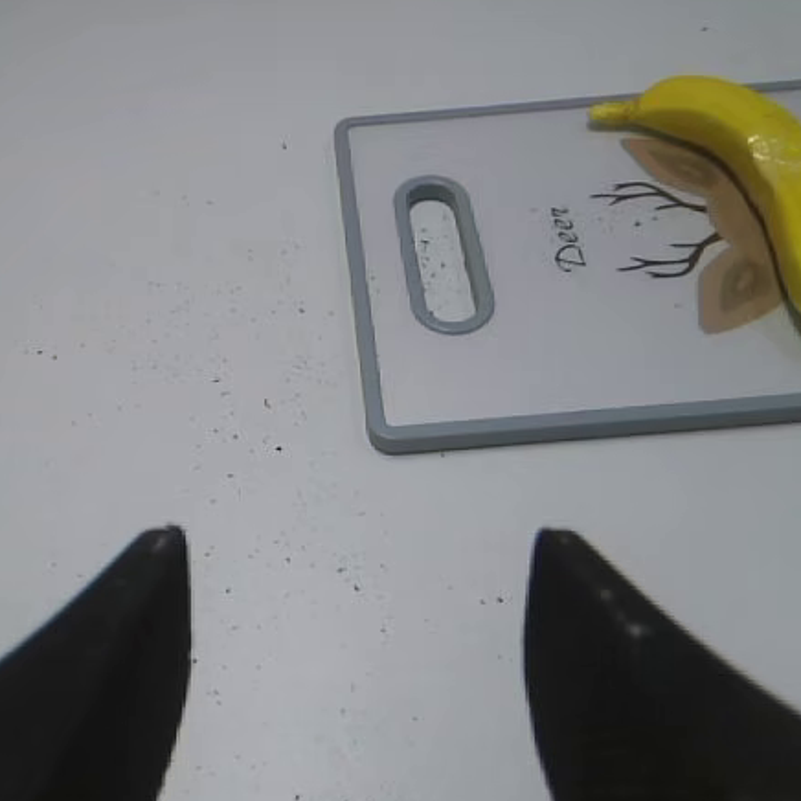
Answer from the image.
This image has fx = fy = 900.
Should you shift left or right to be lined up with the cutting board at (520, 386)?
Right
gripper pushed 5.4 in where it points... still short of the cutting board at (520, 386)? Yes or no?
Yes
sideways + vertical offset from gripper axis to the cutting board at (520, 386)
Right: 3.0 in / down: 3.1 in
